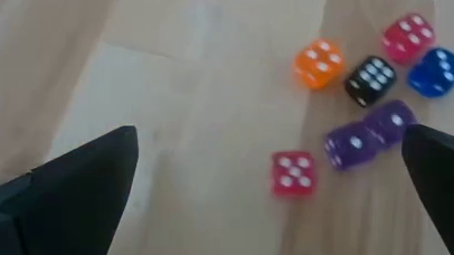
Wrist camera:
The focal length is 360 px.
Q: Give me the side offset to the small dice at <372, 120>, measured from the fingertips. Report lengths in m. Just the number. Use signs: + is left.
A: -0.035
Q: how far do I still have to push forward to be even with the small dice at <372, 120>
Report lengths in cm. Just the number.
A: 1.6
